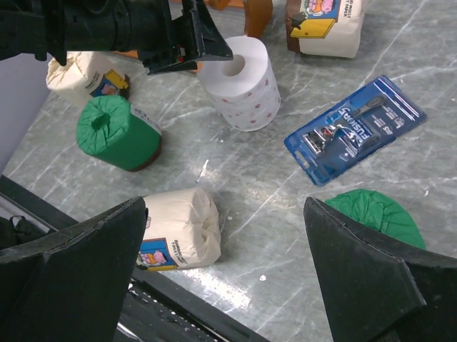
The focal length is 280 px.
1. If a box is put right beside the green roll near (375, 214) on its left-hand side in the picture, is it horizontally closer to the cream-wrapped roll near (181, 229) than the green roll near (375, 214) is?
yes
2. From the camera, which is not to the left of the other, the cream-wrapped roll near (181, 229) or the green roll near (375, 214)?
the green roll
